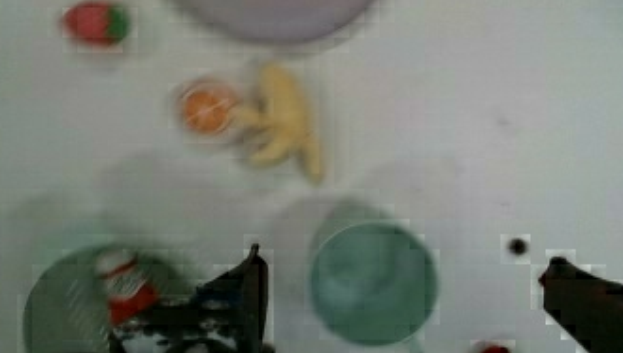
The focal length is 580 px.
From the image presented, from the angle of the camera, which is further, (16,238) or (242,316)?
(16,238)

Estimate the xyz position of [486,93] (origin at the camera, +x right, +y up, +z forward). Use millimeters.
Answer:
(170, 81, 575)

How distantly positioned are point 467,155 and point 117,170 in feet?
1.122

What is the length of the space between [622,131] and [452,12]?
19.7cm

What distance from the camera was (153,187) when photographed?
22.46 inches

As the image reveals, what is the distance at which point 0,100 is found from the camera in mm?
568

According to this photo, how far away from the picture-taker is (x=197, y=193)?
573 millimetres

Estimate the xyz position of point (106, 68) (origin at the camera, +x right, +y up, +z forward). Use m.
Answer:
(-0.204, 0.107, 0.573)

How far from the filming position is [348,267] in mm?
563

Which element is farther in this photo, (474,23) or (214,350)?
(474,23)

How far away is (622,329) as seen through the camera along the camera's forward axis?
13.7cm

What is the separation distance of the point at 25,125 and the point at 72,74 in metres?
0.068

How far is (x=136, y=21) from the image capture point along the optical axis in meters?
0.574

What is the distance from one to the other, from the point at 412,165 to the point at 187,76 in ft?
0.784

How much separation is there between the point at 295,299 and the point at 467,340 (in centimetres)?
16.6

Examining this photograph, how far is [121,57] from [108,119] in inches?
2.51

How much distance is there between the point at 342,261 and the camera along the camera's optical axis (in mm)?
563

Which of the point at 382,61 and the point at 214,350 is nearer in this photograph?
the point at 214,350

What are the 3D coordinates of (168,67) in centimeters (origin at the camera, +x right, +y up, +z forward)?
(-14.2, 10.9, 57.4)

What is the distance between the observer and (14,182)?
0.565 metres

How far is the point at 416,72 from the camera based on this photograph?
0.585 metres
